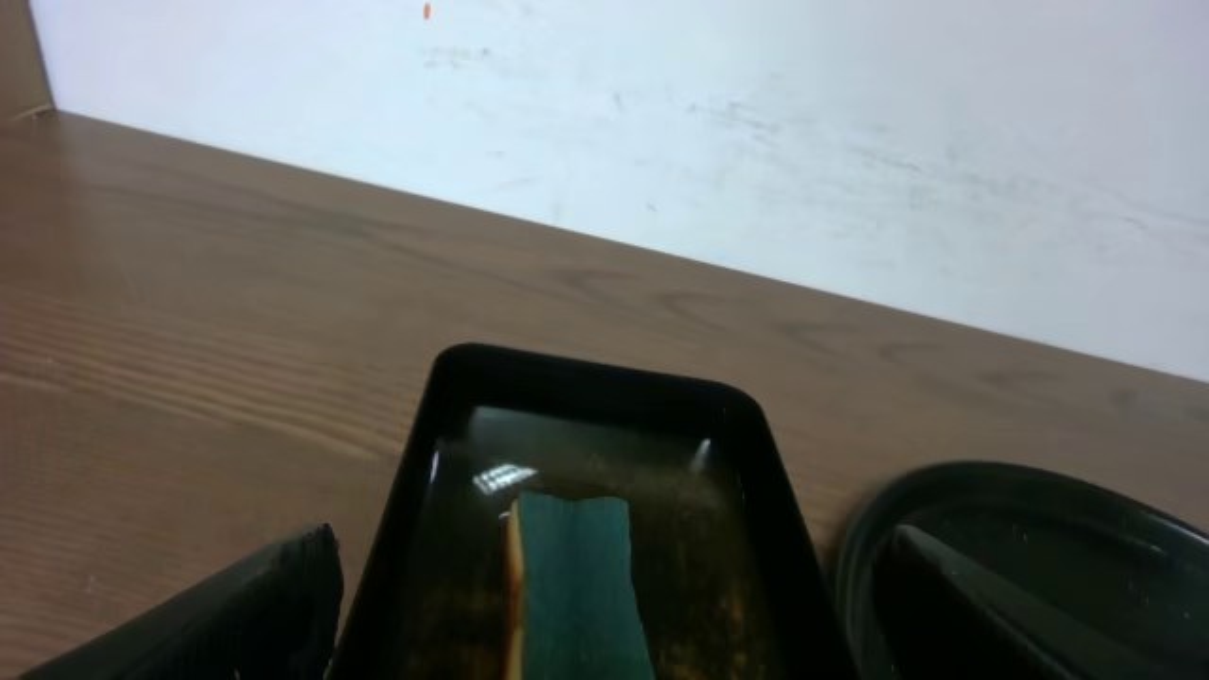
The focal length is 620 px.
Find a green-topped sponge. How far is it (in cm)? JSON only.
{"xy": [577, 639], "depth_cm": 22.4}
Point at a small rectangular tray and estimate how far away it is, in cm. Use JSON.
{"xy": [563, 427], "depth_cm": 35.8}
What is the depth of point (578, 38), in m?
0.509
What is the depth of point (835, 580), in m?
0.299
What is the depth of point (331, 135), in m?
0.570
